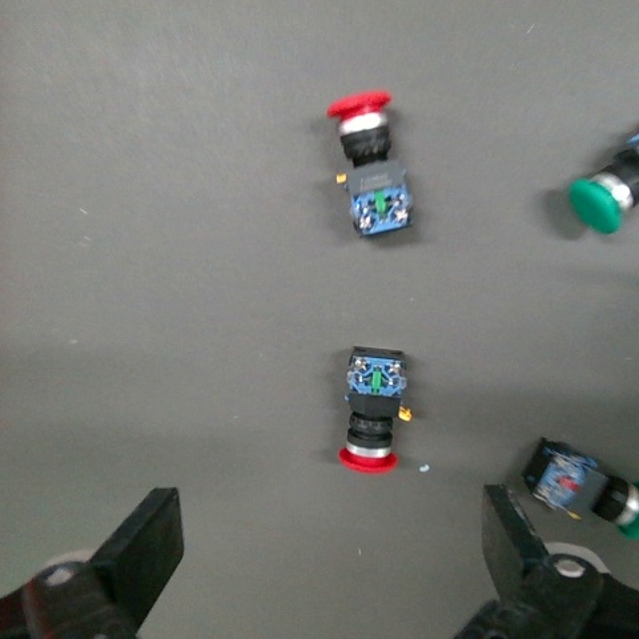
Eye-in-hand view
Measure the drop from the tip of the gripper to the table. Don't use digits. Eighteen centimetres.
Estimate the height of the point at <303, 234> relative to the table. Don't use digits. Zero centimetres.
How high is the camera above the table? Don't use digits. Thirty-three centimetres.
